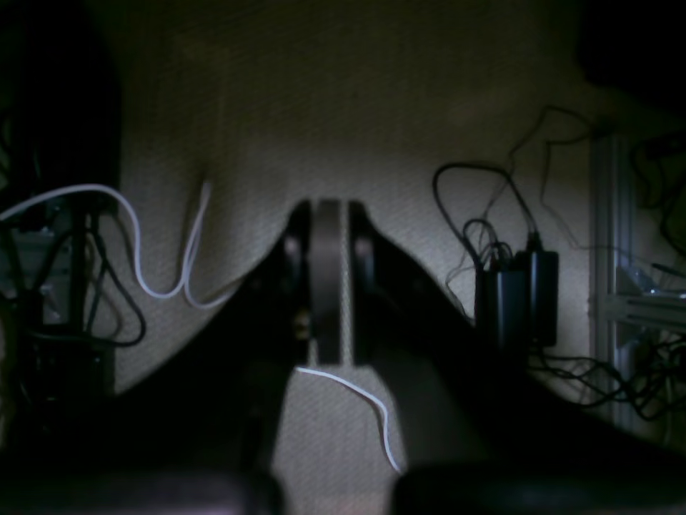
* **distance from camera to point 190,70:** 64.8 centimeters
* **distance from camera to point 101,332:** 60.0 centimeters
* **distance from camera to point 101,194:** 57.3 centimeters
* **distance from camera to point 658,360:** 85.9 centimeters
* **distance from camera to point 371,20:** 75.4 centimeters
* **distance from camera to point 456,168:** 81.0 centimeters
